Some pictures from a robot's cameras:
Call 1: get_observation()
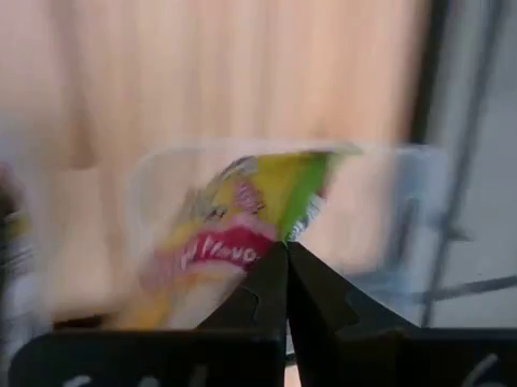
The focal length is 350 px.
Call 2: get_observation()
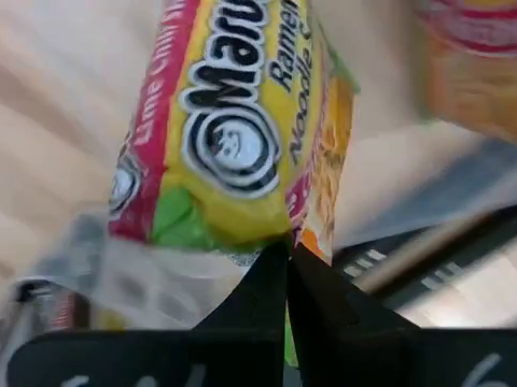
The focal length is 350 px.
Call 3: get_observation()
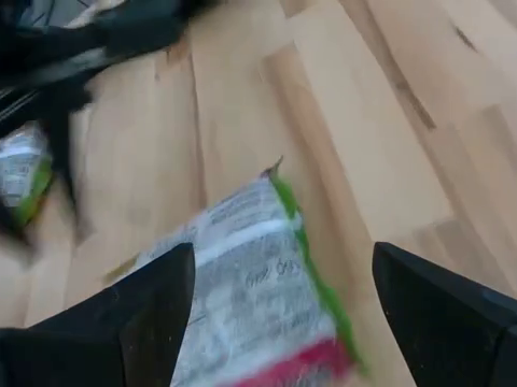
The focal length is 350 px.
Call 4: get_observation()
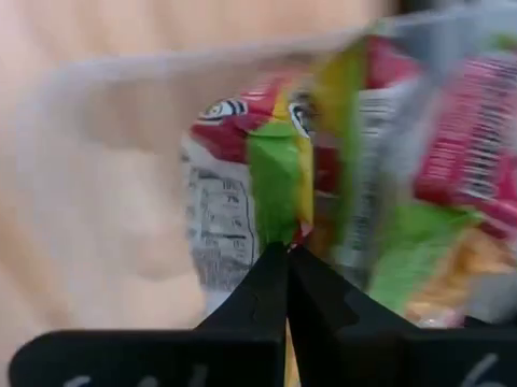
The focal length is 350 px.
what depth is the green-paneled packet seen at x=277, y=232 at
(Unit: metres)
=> 0.109 m
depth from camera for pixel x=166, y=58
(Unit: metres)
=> 0.168 m
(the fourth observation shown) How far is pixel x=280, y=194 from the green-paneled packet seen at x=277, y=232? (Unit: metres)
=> 0.012 m
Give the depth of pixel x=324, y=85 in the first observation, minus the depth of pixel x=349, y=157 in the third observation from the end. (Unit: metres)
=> 0.044 m
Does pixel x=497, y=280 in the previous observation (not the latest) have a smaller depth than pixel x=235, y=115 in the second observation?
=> no
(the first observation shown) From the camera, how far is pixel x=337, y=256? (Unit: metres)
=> 0.320 m
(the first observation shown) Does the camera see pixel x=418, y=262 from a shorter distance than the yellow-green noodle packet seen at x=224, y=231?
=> no
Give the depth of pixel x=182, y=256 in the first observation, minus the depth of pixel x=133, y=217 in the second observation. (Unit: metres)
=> 0.023 m
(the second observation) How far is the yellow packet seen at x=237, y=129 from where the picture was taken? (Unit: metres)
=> 0.094 m
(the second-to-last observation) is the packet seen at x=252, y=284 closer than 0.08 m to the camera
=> no
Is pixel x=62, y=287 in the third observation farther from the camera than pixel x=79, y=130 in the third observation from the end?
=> yes
